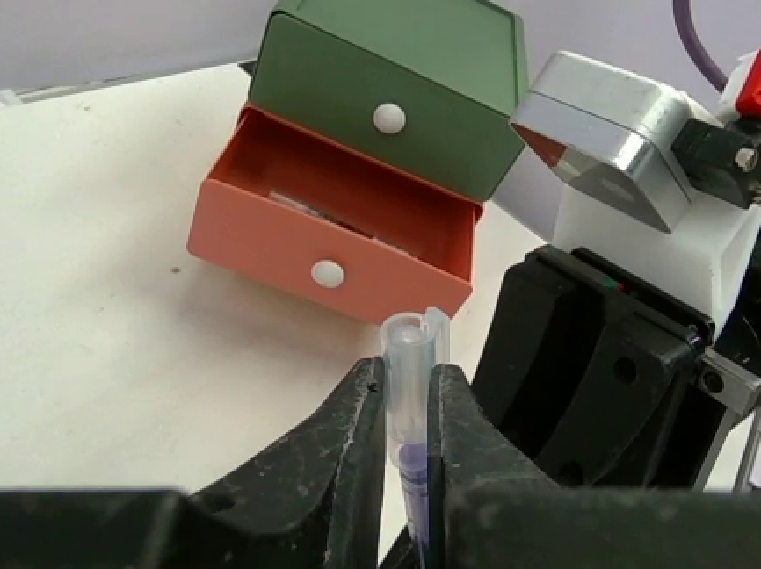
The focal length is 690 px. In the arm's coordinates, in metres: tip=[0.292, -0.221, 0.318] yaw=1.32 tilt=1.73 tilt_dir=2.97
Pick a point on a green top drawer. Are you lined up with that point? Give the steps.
Green top drawer: at (368, 30)
Where the gripper would land if lowered vertically: (410, 379)
Error right in the picture ≈ -0.018 m
Error up in the picture ≈ 0.366 m
Picture right, in the arm's axes = (cos(yaw), sin(yaw)) = (cos(1.32), sin(1.32)) = (0.248, 0.969)
Picture up, in the arm's axes = (-sin(yaw), cos(yaw)) = (-0.969, 0.248)
Move = error right × picture right + error up × picture up = -0.018 × (0.248, 0.969) + 0.366 × (-0.969, 0.248) = (-0.359, 0.073) m
Goal = tip + move = (0.292, -0.221) + (-0.359, 0.073) = (-0.067, -0.148) m
Length of the move = √((-0.359)² + 0.073²) = 0.366 m
Lined up (within 0.02 m)? 0.366 ≥ 0.02, so no
